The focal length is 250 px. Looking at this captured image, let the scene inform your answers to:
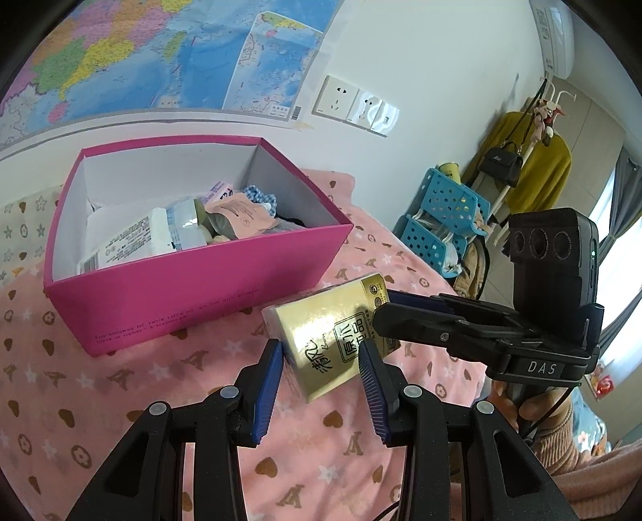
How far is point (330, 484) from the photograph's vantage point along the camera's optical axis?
160 millimetres

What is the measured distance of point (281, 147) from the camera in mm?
424

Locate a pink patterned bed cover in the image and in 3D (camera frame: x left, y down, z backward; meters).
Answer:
(120, 377), at (0.178, 0.085, -0.152)

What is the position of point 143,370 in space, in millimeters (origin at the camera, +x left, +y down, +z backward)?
(160, 80, -169)

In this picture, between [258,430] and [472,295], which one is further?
[472,295]

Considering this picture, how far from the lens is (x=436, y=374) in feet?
0.950

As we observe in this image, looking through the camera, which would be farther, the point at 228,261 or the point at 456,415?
the point at 228,261

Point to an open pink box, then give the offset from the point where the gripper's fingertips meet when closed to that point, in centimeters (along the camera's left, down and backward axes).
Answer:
(201, 289), offset (10.1, -2.9, -5.8)

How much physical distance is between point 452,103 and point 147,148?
0.835m

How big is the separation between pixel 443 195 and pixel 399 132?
337 mm

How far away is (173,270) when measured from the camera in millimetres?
153

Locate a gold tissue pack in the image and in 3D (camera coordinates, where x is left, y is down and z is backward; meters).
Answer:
(329,333), at (-0.004, 0.026, -0.125)

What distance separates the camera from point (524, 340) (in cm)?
9.7

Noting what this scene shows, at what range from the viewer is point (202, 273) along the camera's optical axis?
176 millimetres

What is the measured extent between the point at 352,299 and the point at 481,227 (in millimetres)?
963

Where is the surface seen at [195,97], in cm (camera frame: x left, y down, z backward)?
(18.7, -27.4, -25.3)

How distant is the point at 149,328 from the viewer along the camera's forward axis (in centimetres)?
17.9

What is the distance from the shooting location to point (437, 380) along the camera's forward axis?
28.4cm

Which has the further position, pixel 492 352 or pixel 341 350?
pixel 341 350

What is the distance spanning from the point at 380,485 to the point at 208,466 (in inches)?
8.20
